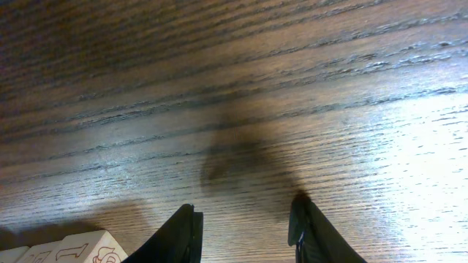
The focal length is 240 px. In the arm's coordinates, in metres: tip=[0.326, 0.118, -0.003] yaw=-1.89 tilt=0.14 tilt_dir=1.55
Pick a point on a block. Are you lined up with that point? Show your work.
Block: at (86, 248)
Where the gripper would land: (233, 203)
Offset right in the picture ≈ -0.071 m
Offset up in the picture ≈ -0.030 m
Picture right, in the arm's axes = (cos(yaw), sin(yaw)) = (cos(-1.89), sin(-1.89)) = (-0.314, -0.949)
Picture up, in the arm's axes = (-sin(yaw), cos(yaw)) = (0.949, -0.314)
Move = offset right × picture right + offset up × picture up = -0.071 × (-0.314, -0.949) + (-0.030) × (0.949, -0.314) = (-0.006, 0.077) m
New position = tip + move = (0.326, 0.118) + (-0.006, 0.077) = (0.320, 0.195) m
Distance to move = √((-0.006)² + 0.077²) = 0.077 m
Lined up (within 0.02 m)? 0.077 ≥ 0.02, so no
